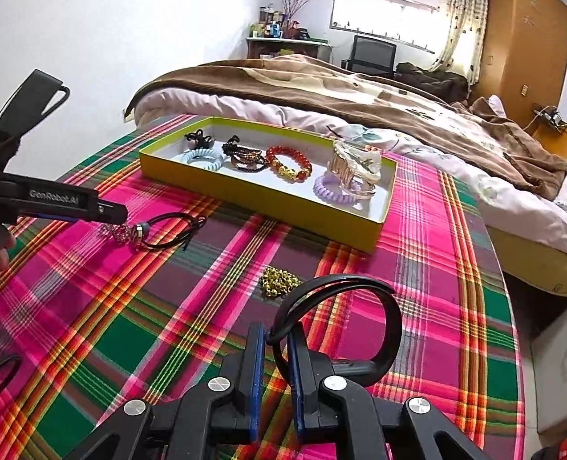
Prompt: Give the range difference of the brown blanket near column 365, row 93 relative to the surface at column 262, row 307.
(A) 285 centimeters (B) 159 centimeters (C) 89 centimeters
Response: (C) 89 centimeters

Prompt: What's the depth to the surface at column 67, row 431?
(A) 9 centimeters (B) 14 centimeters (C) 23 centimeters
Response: (A) 9 centimeters

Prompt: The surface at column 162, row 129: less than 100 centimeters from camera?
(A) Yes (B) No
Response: (A) Yes

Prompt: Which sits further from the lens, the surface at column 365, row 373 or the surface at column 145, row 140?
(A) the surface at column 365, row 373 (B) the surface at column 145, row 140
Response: (B) the surface at column 145, row 140

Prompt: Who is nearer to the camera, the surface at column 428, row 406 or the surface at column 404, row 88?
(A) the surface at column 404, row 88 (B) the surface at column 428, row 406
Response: (B) the surface at column 428, row 406

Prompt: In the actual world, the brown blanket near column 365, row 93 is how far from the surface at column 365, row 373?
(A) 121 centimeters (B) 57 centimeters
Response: (A) 121 centimeters

